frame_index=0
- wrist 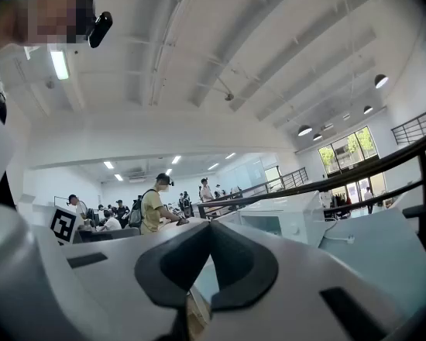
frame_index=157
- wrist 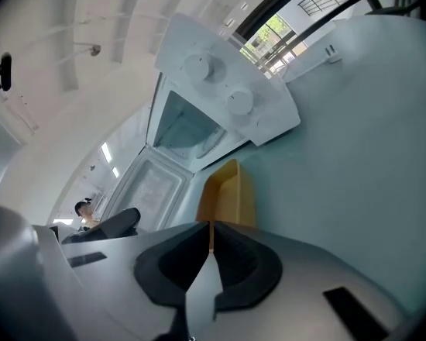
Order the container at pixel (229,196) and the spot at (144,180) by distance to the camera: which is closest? the container at pixel (229,196)
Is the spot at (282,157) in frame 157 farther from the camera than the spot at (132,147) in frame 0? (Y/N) N
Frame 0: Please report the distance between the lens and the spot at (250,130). 4.12 m
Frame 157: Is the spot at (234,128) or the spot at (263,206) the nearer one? the spot at (263,206)
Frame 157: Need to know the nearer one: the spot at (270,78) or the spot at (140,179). the spot at (270,78)
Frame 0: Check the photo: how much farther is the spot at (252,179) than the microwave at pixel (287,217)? 5.12 m
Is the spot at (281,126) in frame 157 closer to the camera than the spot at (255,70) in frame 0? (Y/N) Y
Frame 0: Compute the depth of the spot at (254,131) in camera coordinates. 4.24 m
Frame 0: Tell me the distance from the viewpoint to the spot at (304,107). 3.74 m
